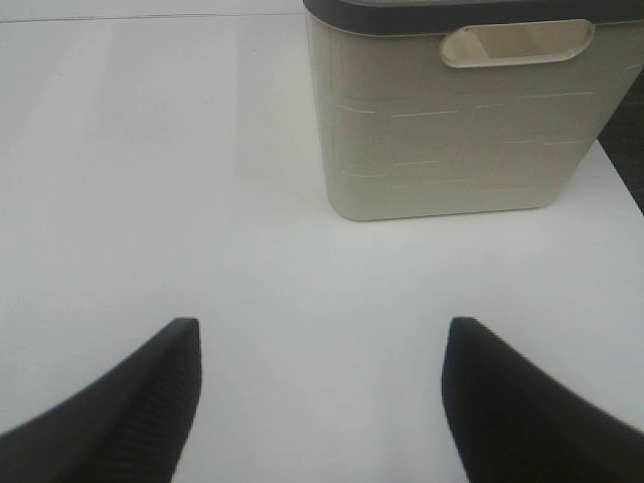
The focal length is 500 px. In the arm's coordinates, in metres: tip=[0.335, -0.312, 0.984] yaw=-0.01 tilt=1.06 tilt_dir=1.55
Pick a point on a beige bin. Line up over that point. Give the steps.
Beige bin: at (452, 130)
Spot straight below the gripper: below the picture
Offset right in the picture ≈ 0.100 m
Offset up in the picture ≈ 0.229 m
Picture right, in the arm's axes = (cos(yaw), sin(yaw)) = (cos(-0.01), sin(-0.01)) = (1.000, -0.010)
Picture up, in the arm's axes = (-sin(yaw), cos(yaw)) = (0.010, 1.000)
Move = offset right * picture right + offset up * picture up = 0.100 * (1.000, -0.010) + 0.229 * (0.010, 1.000) = (0.102, 0.228) m
Target = tip + move = (0.335, -0.312) + (0.102, 0.228) = (0.437, -0.084) m
Length of the move = sqrt(0.102^2 + 0.228^2) = 0.250 m
Lined up already (within 0.02 m)? 0.250 >= 0.02, so no
